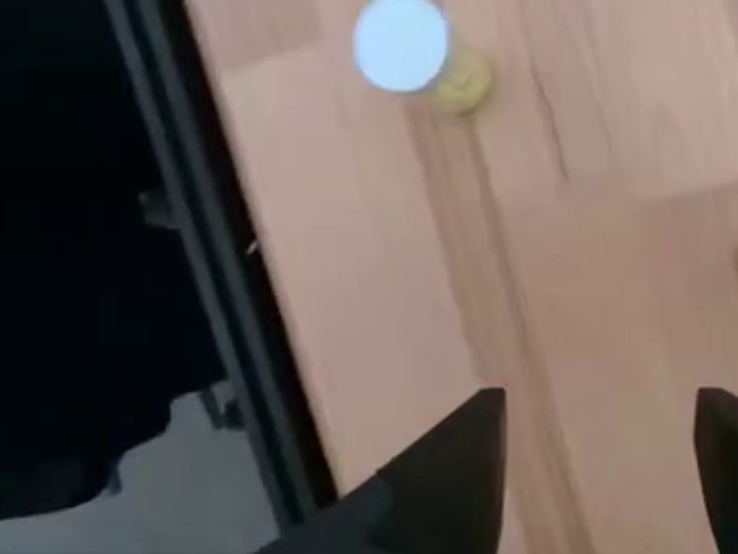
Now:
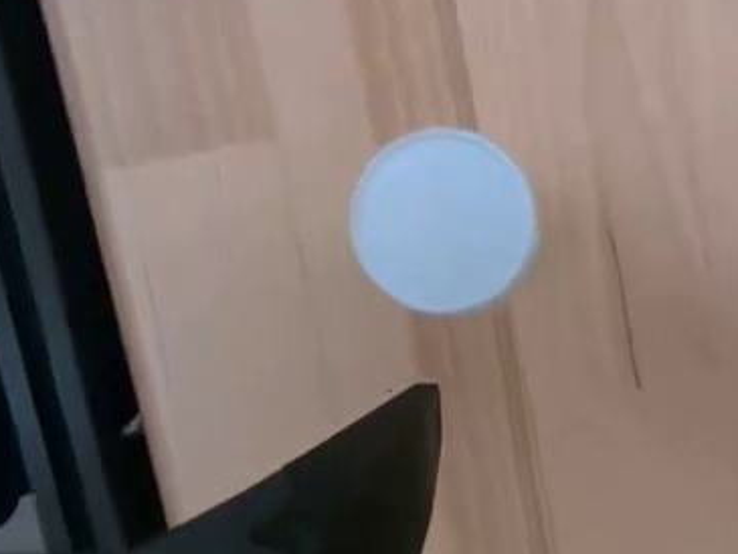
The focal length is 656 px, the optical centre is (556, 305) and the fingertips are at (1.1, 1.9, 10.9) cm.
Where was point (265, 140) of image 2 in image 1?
[316, 41]
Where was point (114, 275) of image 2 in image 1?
[242, 175]
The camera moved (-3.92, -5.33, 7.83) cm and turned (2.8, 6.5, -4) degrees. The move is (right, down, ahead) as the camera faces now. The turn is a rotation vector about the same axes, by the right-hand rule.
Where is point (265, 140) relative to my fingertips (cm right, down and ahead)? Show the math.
In image 1: (316, 41)
Lens distortion: small
With the camera's turn undone = (316, 41) rotated by (-2.8, -6.5, 4) degrees = (252, 47)
Disparity in y = 47 − 140 = -93 px
Pixels from centre = 47 − 305 = -258 px
Depth = (focal length × move down − pixels from centre × move ahead) / disparity = (656 × (-5.33) − (-258) × 7.83) / (-93) = (-3496.48 − (-2020.14)) / (-93) = -1476.34 / (-93) = 15.9 cm
Right of the camera = (x − centre x) × depth / focal length = (265 − 556) × 15.9 / 656 = -7.1 cm
Down from the camera = (y − centre y) × depth / focal length = (140 − 305) × 15.9 / 656 = -4.0 cm
From the fingertips = (right, down, depth) − fingertips = (-7.1, -4.0, 15.9) − (1.1, 1.9, 10.9) = (-8.2, -5.9, 5.0) cm
Between the fingers? no
